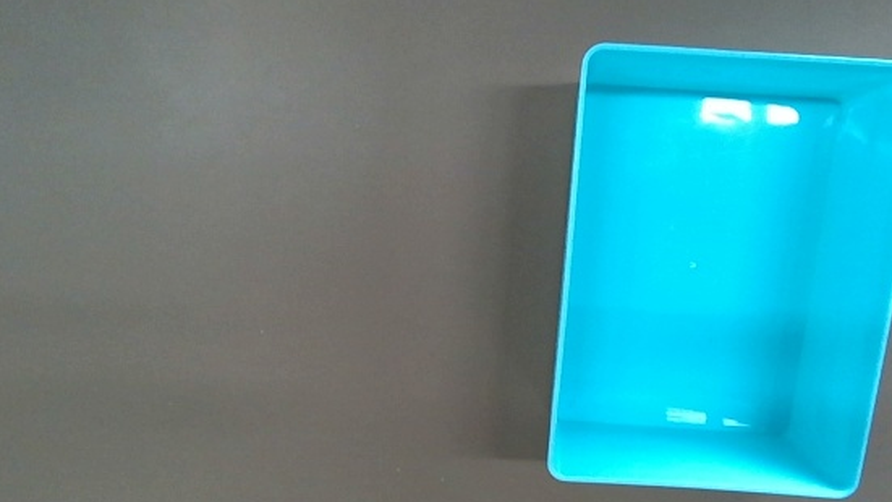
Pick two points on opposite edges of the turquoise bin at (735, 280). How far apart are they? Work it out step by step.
True span ≈ 31.6 cm
Edges: (723, 490), (760, 54)
Span in pixels = √((760 - 723)² + (490 - 54)²) = 438 px
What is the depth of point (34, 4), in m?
0.524
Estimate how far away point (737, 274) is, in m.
0.548
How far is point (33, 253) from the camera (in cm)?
56.6
